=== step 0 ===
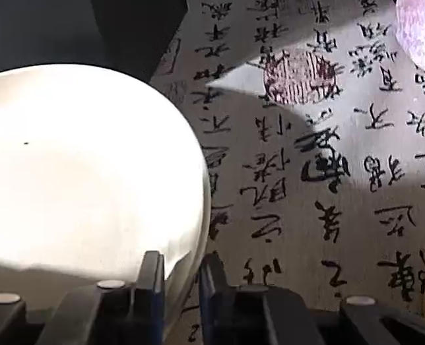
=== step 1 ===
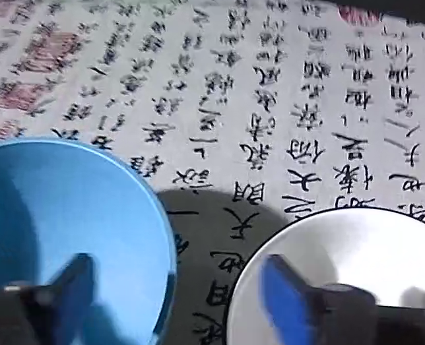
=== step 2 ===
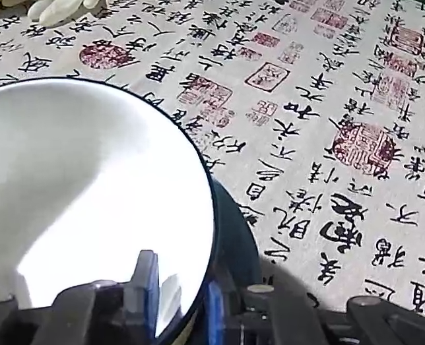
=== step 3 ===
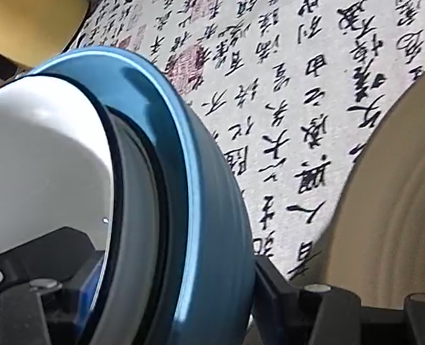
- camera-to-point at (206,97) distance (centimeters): 37.1
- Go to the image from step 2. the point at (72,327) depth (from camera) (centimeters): 7.9
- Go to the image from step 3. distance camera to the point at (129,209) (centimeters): 11.1
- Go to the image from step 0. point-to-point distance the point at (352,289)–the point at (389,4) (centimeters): 24.2
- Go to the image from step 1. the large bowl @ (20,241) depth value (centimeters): 23.3
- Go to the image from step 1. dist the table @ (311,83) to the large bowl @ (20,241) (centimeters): 24.7
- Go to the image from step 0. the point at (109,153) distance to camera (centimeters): 21.2
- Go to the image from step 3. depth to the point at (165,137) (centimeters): 13.4
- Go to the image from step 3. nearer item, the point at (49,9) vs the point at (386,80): point at (386,80)
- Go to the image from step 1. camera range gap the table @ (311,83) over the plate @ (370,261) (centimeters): 14.8
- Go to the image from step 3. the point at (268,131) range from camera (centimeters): 30.8
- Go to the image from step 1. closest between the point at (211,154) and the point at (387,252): point at (387,252)
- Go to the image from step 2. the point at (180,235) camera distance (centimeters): 14.8
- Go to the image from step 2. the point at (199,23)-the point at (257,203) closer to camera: point at (257,203)
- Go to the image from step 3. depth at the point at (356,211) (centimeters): 19.3
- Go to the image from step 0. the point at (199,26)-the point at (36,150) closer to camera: point at (36,150)
